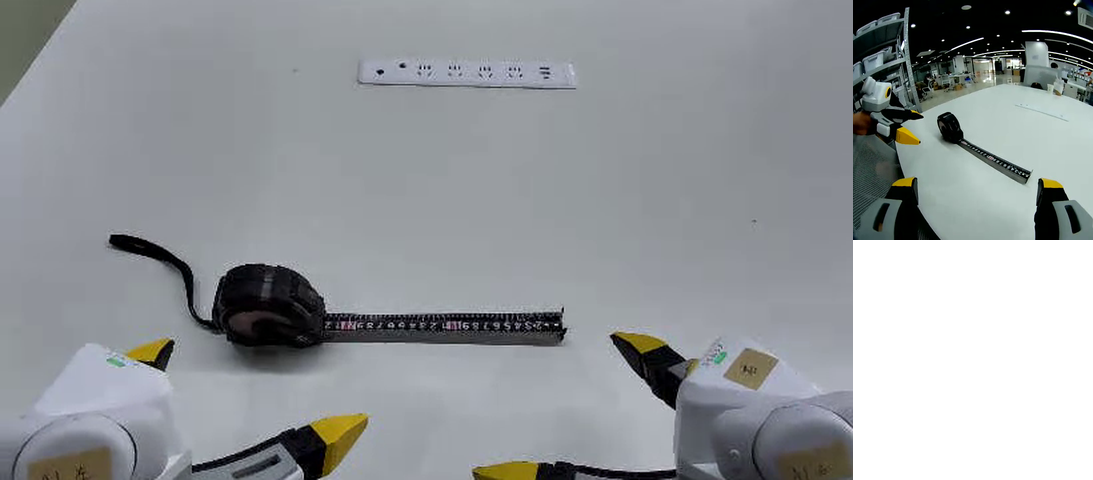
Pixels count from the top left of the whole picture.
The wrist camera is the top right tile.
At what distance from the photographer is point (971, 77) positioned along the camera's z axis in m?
4.964

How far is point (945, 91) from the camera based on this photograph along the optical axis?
14.810ft

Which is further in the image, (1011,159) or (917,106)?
(917,106)

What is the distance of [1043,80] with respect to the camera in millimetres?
910

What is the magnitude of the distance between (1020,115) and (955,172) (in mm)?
339

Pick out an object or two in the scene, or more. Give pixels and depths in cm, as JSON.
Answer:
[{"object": "case", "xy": [950, 126], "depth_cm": 30.0}]

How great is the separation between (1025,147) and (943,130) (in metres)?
0.256

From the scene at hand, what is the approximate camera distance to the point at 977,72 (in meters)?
5.265

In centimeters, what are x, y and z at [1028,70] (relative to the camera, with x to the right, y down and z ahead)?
(63.4, -59.6, 102.1)

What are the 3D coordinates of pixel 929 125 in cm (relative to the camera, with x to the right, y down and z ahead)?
(-19.8, 2.4, 45.1)

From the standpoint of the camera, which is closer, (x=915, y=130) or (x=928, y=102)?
(x=915, y=130)

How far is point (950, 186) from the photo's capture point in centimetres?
19.0

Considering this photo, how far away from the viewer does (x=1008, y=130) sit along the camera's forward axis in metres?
0.335

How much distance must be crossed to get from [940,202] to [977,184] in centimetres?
8.7

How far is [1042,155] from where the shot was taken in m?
0.218

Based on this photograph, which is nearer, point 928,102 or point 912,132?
point 912,132

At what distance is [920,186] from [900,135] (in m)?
0.133

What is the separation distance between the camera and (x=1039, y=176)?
0.171m
